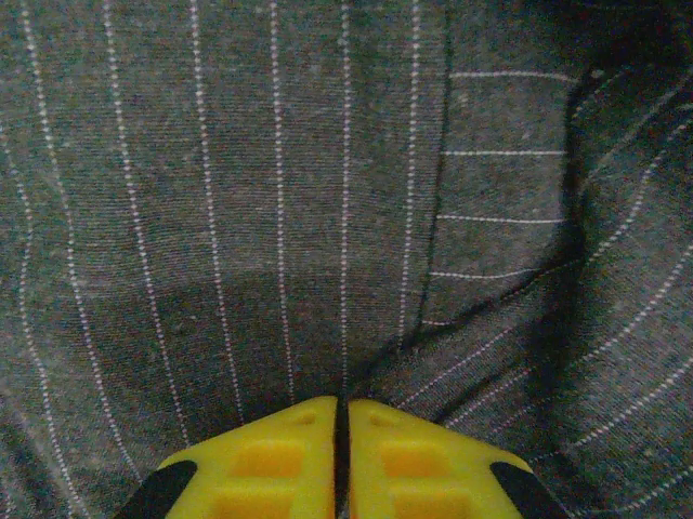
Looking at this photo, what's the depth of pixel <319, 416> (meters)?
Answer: 0.08 m
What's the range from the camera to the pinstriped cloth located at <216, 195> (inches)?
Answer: 3 in
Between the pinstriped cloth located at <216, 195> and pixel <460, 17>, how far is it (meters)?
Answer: 0.05 m
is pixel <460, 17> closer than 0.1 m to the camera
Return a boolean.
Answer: True
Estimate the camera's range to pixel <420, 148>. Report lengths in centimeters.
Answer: 8 cm
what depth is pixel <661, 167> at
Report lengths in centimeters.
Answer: 7 cm
